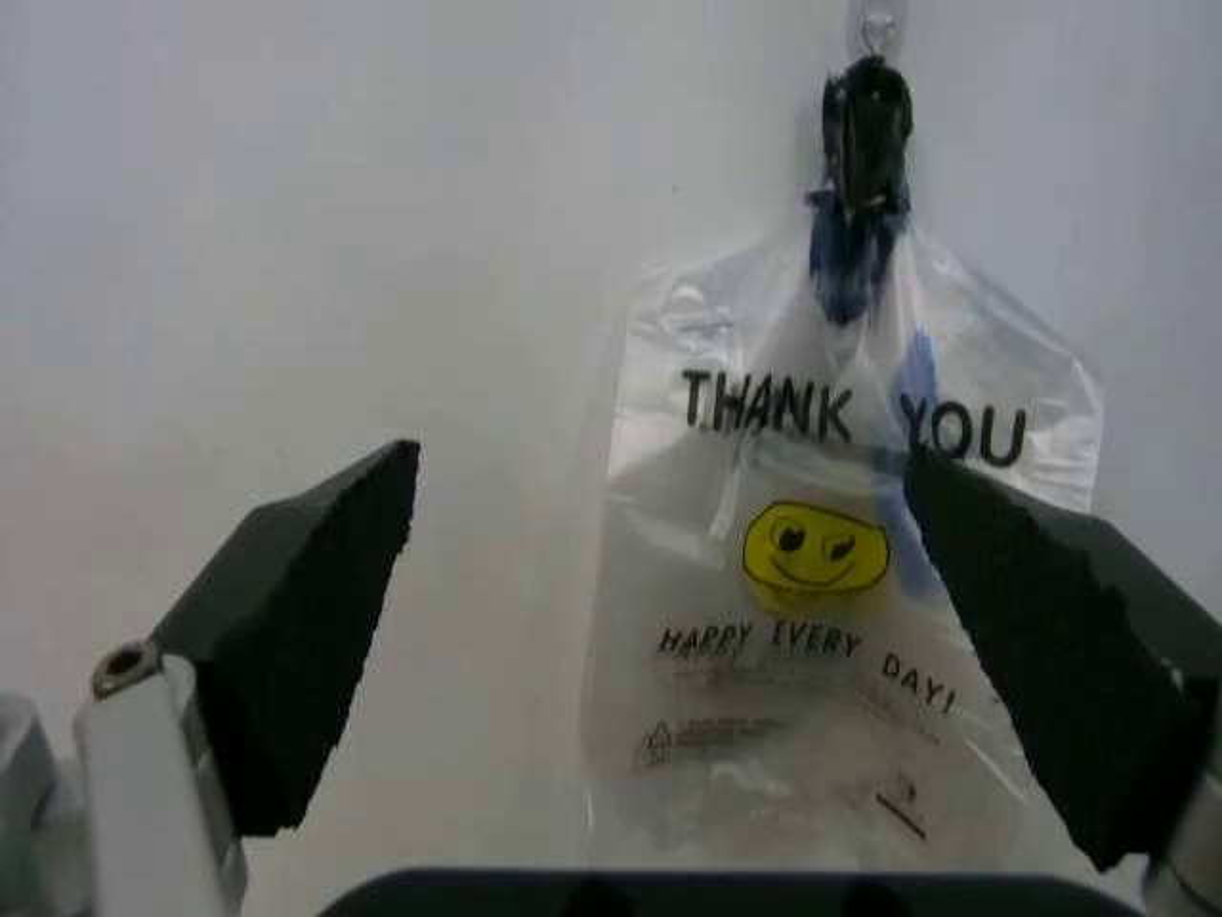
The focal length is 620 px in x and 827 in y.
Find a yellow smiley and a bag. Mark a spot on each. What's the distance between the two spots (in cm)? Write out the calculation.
Yellow smiley: pixel (804, 553), depth ≈ 42.5 cm
Bag: pixel (791, 707), depth ≈ 45.2 cm
Offset across the image ≈ 8.8 cm
Depth offset = 45.2 - 42.5 = 2.7 cm
Total distance = √(offset across the image² + depth offset²) = √(8.8² + 2.7²) = 9.2 cm
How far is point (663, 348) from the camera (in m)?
0.42
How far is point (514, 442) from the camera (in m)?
0.44
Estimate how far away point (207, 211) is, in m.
0.40
